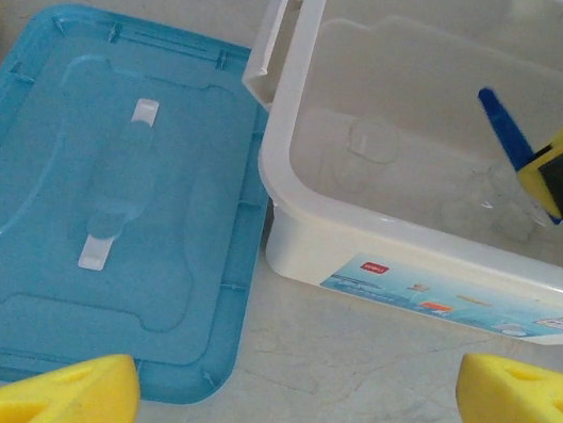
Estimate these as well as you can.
Along the viewing direction, how far away is the tweezers at (504, 127)? Answer in m. Digits only.
0.270
Of the two, the bin at (385, 243) and the blue lid at (110, 207), which is closest to the camera?
bin
Find the real distance, not the image one, between the bin at (385, 243) and the tweezers at (504, 127). Answer in m. Digits only.
0.145
Estimate the distance between the camera and the surface at (318, 123). Answer in m. Digits only.
0.419
